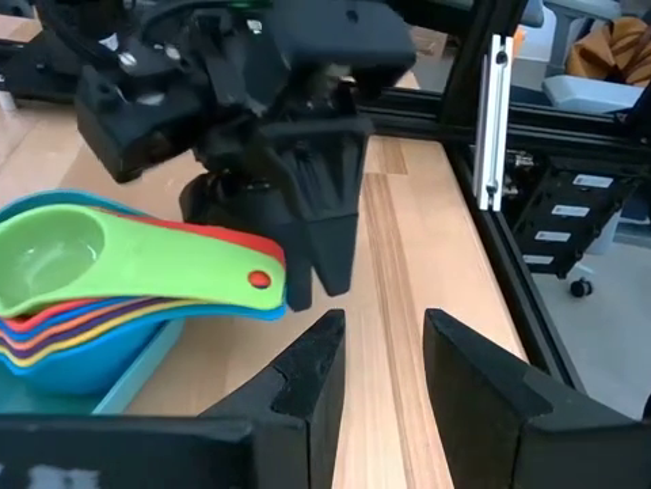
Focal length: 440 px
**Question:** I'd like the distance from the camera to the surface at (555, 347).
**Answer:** Its depth is about 0.285 meters.

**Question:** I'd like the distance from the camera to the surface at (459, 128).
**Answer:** Its depth is about 0.440 meters.

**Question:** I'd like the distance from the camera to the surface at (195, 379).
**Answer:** Its depth is about 0.240 meters.

